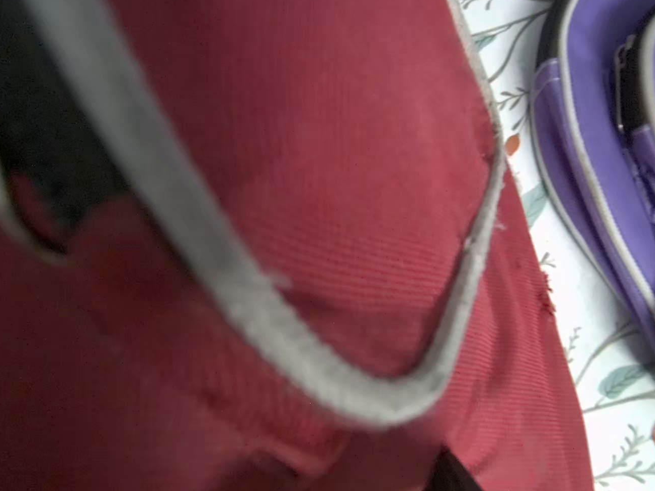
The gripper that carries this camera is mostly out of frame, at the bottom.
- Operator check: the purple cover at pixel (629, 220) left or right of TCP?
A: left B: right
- B
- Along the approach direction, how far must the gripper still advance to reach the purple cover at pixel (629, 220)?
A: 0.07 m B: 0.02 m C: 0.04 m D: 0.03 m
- A
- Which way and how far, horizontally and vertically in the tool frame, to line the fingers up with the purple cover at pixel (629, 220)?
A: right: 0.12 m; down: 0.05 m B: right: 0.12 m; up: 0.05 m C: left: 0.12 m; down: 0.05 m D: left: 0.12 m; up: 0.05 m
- B
